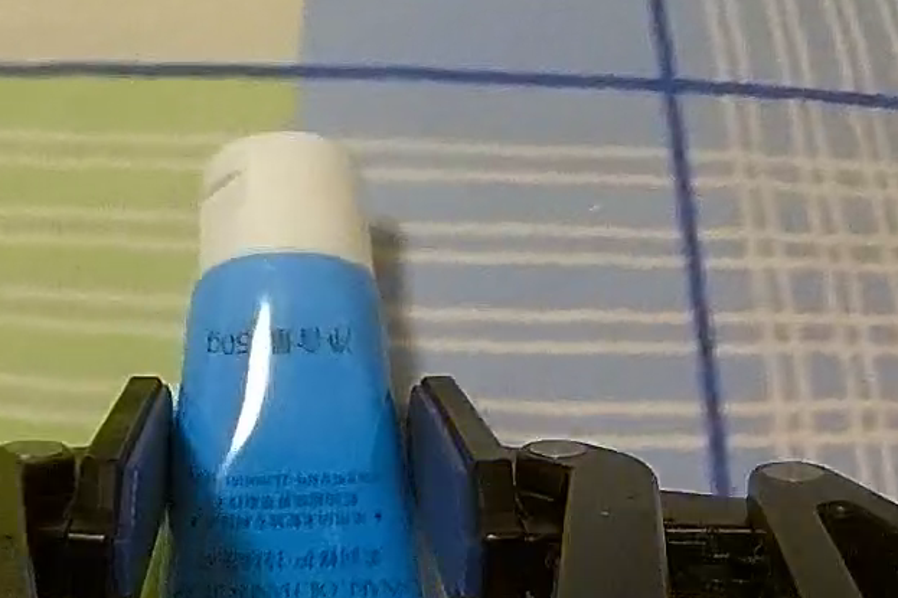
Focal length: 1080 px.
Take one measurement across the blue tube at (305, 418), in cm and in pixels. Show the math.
True size ≈ 2.7 cm
Endpoints: (175, 418), (395, 418)
Size in pixels = 395 − 175 = 220 px
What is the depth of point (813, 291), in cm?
18.0
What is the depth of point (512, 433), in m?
0.168
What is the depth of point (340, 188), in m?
0.151
